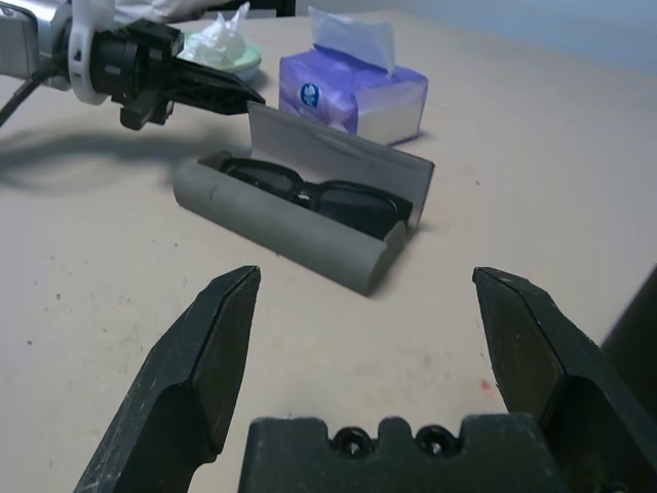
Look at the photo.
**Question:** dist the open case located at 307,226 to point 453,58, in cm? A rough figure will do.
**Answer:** The actual distance between the open case located at 307,226 and point 453,58 is close to 69cm.

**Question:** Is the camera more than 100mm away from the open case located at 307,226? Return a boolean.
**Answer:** True

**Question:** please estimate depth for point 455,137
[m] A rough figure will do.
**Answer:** Relative to the camera, point 455,137 sits at a depth of 0.44m.

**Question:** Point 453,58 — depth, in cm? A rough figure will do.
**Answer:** Seen from the camera, point 453,58 lies at a depth of 77cm.

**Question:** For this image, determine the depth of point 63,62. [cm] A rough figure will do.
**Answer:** Point 63,62 lies at roughly 27cm from the camera.

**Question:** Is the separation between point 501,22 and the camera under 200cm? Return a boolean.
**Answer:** True

